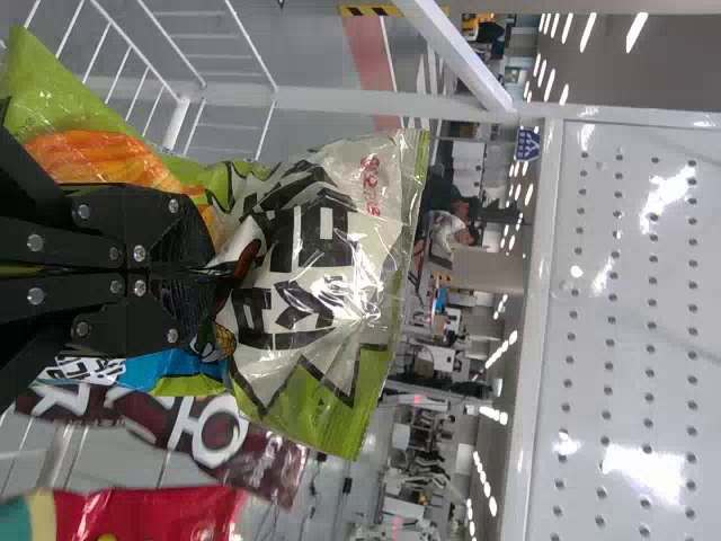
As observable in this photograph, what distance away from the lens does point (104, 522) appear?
0.286 metres

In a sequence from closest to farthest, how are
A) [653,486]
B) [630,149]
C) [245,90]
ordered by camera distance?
[653,486], [630,149], [245,90]

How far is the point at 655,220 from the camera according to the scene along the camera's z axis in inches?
12.48

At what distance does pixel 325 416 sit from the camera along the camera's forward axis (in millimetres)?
180

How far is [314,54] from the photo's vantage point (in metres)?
3.031

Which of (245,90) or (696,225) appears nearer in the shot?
(696,225)

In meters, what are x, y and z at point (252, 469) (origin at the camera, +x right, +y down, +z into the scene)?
(-0.077, 0.138, 0.301)

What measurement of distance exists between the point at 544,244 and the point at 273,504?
26.7 centimetres

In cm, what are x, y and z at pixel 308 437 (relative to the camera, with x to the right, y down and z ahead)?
(-2.3, 6.9, 18.0)

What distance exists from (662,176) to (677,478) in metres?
0.206

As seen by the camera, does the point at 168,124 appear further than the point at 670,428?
Yes

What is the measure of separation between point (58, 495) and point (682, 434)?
0.399 meters

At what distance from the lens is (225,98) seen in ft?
1.399

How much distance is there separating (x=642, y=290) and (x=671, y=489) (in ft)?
0.412

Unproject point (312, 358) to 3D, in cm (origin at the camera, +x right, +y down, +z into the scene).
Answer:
(-2.2, 3.8, 18.3)

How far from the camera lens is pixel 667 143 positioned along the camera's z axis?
330mm

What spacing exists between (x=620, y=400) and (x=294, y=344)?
9.01 inches

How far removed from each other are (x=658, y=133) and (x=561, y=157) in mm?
72

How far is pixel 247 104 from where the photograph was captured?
0.423 m

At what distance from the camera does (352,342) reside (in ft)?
0.617

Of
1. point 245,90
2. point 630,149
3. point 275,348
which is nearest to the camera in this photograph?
point 275,348

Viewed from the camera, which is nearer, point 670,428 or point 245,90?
point 670,428

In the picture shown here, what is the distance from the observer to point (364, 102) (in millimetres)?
393
